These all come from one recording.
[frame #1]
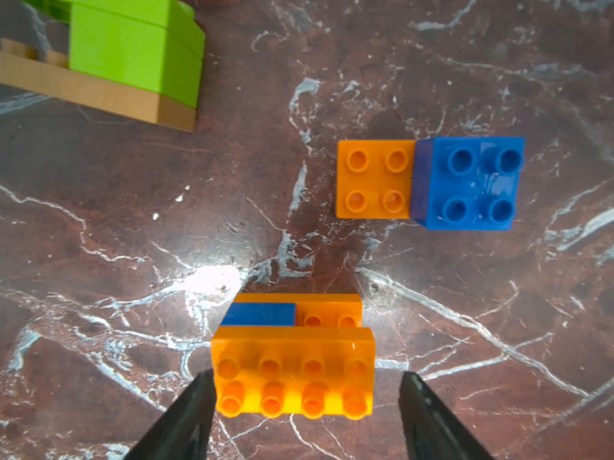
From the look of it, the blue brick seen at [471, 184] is 10.1 cm from the camera.
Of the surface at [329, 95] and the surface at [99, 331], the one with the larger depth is the surface at [99, 331].
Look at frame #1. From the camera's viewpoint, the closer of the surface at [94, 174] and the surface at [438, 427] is the surface at [438, 427].
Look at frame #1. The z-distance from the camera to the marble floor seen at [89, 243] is 14.0 cm.
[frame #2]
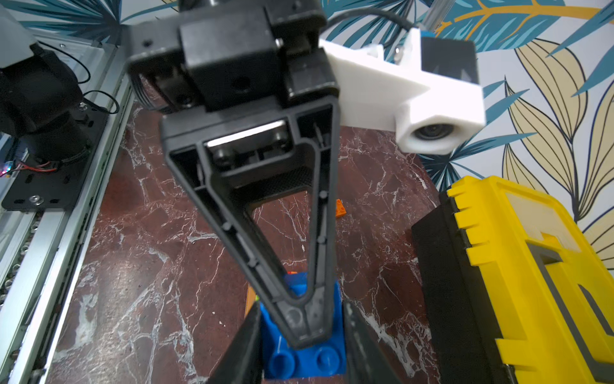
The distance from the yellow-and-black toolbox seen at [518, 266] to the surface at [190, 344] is 41.2 cm.
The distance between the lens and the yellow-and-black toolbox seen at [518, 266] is 25.9 cm.
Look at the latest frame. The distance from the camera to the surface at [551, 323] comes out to 22.2 cm.
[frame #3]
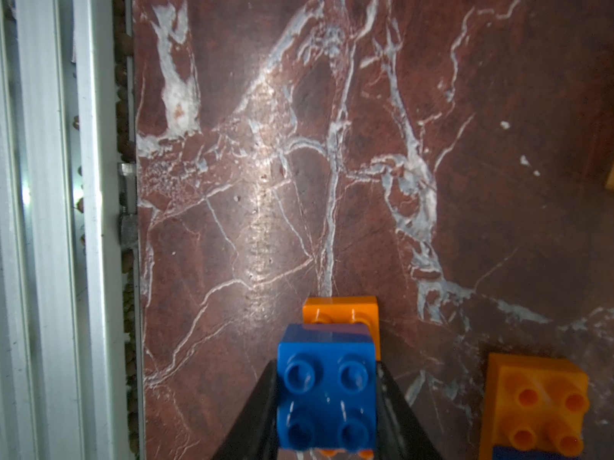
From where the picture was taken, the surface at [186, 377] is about 13.8 cm away.
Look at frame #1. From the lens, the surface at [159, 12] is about 8.9 cm away.
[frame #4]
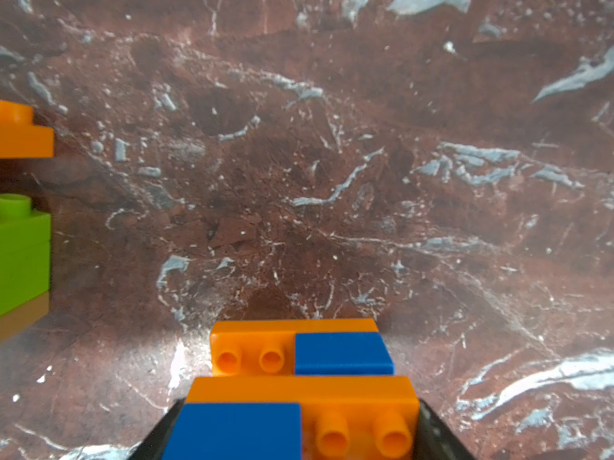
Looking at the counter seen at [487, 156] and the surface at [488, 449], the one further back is the surface at [488, 449].
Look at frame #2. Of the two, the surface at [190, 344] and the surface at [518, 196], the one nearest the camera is the surface at [190, 344].
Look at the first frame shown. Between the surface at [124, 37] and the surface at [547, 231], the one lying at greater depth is the surface at [547, 231].
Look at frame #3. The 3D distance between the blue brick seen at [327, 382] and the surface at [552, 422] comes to 9.3 cm.
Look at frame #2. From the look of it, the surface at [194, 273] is 31.0 cm from the camera.
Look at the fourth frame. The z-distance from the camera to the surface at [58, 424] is 13.2 cm.
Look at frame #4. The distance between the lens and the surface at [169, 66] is 10.5 cm.
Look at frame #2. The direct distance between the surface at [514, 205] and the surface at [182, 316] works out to 48.4 cm.
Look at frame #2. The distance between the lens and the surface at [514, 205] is 31.4 cm.
